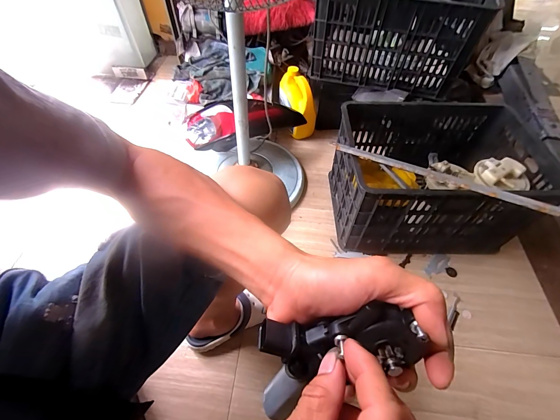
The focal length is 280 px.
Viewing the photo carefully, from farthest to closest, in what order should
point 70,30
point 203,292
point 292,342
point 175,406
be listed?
point 70,30 > point 175,406 > point 203,292 > point 292,342

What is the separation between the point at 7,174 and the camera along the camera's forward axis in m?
0.223

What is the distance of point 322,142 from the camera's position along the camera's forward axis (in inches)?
43.81

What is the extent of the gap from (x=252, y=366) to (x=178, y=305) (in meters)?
0.361

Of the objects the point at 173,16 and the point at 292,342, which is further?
the point at 173,16

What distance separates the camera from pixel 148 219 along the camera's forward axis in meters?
0.280

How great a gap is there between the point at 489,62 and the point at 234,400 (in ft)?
5.778

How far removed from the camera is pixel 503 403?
23.62 inches

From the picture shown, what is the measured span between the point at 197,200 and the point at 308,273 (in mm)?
133

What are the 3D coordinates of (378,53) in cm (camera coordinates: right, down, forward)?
(32.5, -51.5, 92.5)

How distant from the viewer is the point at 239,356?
65.5cm

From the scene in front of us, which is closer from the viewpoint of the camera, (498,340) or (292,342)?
(292,342)

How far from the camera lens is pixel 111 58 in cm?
140.4

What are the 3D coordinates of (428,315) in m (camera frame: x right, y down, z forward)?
(0.088, 0.063, 0.167)

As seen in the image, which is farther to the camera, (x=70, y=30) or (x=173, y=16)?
(x=70, y=30)

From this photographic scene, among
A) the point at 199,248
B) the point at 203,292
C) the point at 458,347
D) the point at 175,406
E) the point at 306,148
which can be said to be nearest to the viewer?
the point at 199,248

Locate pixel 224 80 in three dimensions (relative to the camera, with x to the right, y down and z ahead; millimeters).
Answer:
(-201, -466, 1010)

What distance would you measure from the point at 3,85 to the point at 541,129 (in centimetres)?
143.9

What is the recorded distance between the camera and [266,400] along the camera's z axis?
24.2 centimetres

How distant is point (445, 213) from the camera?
26.20 inches

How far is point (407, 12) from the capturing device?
2.433 ft

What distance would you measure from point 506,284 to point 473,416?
1.189ft

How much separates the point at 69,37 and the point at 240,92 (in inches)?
47.80
